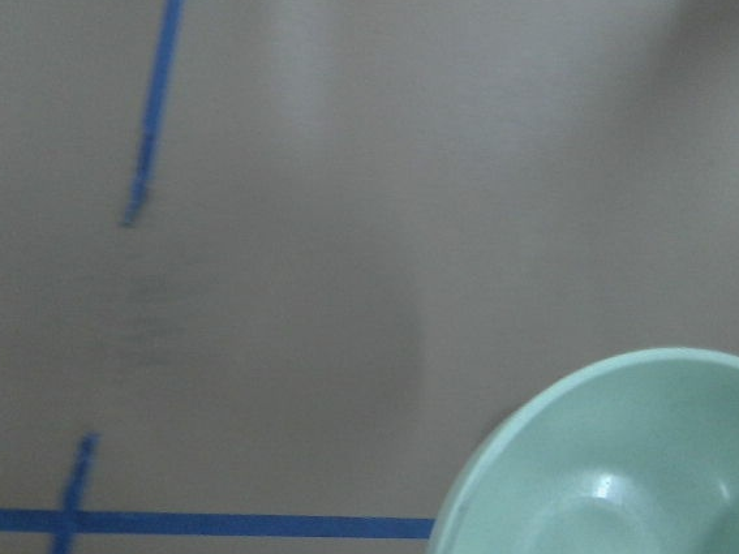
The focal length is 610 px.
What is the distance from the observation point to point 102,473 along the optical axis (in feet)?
0.897

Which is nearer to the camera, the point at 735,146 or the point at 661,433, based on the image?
the point at 661,433

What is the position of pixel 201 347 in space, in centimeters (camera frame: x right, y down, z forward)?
(-8.1, 3.4, 29.3)

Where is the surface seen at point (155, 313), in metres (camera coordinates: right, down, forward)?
(-0.103, 0.018, 0.294)

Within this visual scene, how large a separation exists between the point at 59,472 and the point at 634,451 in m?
0.239

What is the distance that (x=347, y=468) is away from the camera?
288 millimetres

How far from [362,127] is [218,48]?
0.294 feet

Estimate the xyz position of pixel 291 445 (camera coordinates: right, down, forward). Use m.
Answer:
(-0.037, 0.080, 0.287)

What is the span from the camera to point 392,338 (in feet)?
1.006

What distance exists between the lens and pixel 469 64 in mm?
352

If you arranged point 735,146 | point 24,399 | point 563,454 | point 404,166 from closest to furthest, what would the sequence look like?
point 563,454
point 24,399
point 404,166
point 735,146

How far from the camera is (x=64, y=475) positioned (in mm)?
271

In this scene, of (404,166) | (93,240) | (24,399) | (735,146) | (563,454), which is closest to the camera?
(563,454)

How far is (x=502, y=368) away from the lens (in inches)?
12.19

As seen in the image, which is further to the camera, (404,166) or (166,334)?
(404,166)

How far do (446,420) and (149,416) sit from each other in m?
0.142

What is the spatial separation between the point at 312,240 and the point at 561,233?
136 millimetres

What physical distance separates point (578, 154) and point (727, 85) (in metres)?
0.114

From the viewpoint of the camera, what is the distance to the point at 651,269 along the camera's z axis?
33.4 cm

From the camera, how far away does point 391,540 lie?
28.2 centimetres

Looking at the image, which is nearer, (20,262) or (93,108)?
(20,262)

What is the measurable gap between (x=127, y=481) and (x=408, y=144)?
0.220 meters

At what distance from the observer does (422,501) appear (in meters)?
0.288
